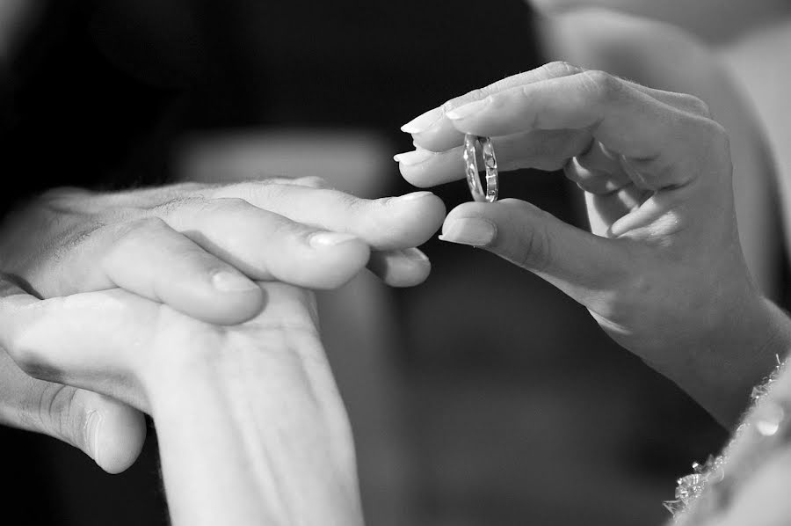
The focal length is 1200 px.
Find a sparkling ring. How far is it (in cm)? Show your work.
Pixel: (474, 168)
Endpoints: (475, 135), (487, 201)
Size in the image = sqrt((487 - 475)**2 + (201 - 135)**2) = 67 px
Actual size ~ 2.0 cm
Depth = focal length * actual size / size in the image = 1200 * 2.0 / 67 = 35.8 cm
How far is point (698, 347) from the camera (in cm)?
41.6
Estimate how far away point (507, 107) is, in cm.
34.5
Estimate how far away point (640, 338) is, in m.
0.41
